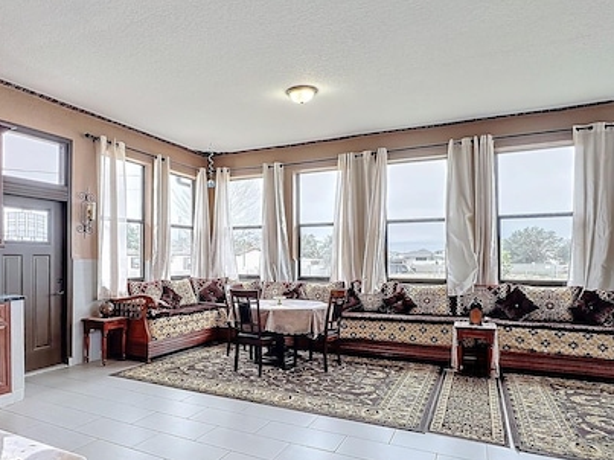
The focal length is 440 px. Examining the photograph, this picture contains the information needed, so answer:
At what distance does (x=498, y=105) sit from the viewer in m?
5.61

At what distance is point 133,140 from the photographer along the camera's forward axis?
19.7 feet

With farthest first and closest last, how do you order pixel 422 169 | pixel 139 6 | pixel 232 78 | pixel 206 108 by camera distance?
pixel 422 169 > pixel 206 108 > pixel 232 78 > pixel 139 6

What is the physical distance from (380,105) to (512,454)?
384 centimetres

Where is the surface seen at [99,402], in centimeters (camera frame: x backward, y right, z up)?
(-360, -182, -151)

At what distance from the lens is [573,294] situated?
18.0 feet

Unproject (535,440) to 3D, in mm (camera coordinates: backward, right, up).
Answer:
(-3160, 1558, -1465)

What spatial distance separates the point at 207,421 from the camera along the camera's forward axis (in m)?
3.29

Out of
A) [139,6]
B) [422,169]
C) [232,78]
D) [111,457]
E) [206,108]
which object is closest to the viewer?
[111,457]

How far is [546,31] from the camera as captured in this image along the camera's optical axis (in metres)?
3.78

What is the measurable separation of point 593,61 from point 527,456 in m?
3.48

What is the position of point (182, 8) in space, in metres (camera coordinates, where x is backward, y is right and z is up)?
(-3.16, -0.89, 1.55)

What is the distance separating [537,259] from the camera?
19.4 ft

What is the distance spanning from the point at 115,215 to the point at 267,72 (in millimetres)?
2666

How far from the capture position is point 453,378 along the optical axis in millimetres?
4791

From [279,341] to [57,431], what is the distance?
2.46m

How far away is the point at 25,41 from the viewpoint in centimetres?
348

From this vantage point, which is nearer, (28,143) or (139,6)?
(139,6)

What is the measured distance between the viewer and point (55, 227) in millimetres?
4901

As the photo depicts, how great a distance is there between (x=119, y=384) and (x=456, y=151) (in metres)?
4.97

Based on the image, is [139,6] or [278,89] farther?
[278,89]

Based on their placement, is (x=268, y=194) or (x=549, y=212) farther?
(x=268, y=194)

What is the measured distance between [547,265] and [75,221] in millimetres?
5814
